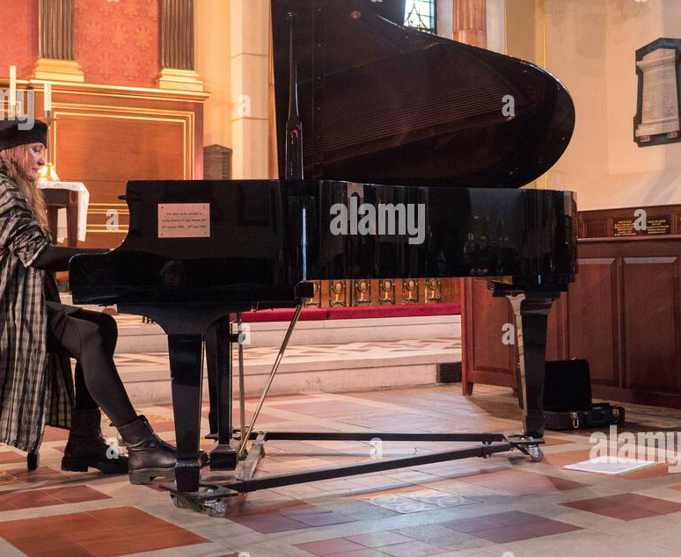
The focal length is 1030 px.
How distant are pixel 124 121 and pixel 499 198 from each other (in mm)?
7569

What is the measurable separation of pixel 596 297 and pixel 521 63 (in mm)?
1900

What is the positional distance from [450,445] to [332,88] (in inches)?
61.8

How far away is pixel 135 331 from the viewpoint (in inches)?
266

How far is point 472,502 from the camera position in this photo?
315 centimetres

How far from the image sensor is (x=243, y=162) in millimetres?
10337

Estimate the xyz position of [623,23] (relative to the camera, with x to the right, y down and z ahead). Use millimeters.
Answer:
(3407, -3079, 12276)

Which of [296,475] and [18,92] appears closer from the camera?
[296,475]

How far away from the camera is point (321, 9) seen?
10.5 ft

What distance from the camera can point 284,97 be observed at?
321 centimetres

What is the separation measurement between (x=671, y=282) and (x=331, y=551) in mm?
2555

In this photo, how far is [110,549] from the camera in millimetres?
2643

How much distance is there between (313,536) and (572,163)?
10.8 m

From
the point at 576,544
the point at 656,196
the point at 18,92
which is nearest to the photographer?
the point at 576,544

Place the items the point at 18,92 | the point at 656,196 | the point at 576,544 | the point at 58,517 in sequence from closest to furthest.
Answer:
1. the point at 576,544
2. the point at 58,517
3. the point at 18,92
4. the point at 656,196

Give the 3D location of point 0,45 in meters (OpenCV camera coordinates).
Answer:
(-3.22, -2.22, 9.88)

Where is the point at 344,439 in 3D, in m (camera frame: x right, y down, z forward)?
(0.01, 0.57, 3.64)

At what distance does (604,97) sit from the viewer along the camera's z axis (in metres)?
12.6

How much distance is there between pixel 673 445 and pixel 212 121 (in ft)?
25.1

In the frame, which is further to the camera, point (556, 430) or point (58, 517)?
point (556, 430)

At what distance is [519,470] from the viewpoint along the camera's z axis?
3.65 meters

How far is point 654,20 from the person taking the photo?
38.7 ft
